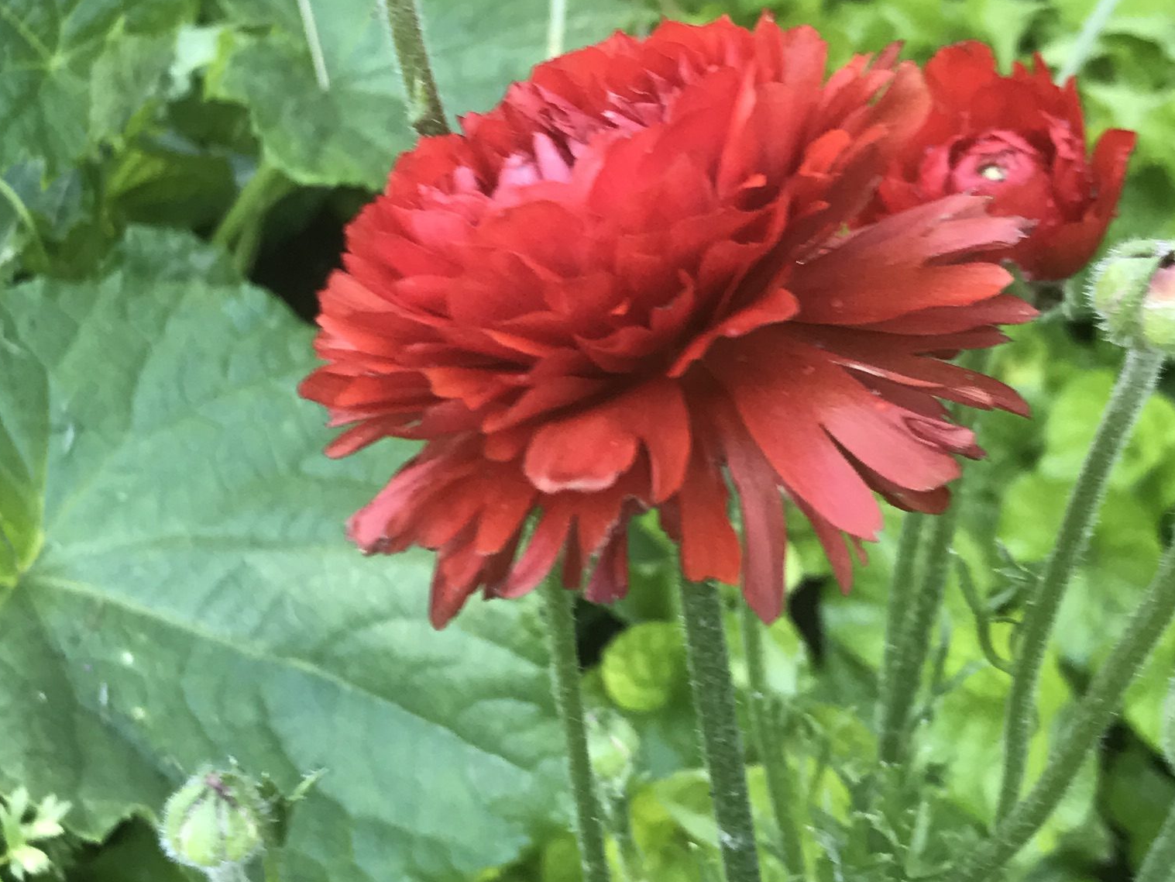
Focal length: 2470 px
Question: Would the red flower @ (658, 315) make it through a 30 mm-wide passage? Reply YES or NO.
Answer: NO

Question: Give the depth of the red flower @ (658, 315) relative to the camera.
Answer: 246 mm

